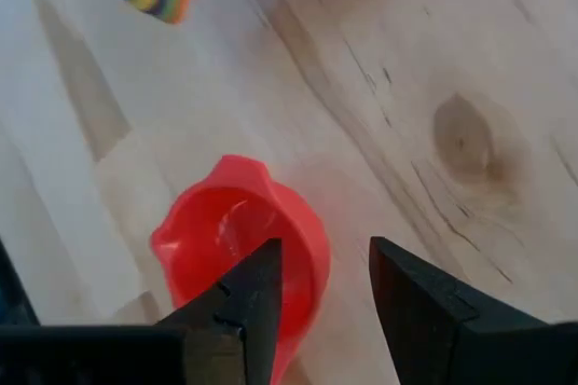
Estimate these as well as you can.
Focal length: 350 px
Which horizontal and vertical shift centers the end effector on the red cup @ <238, 208>? Roughly is fine.
31 mm left and 7 mm up
The red cup @ <238, 208> is how far from the camera? Roughly is fine.
roughly 123 mm
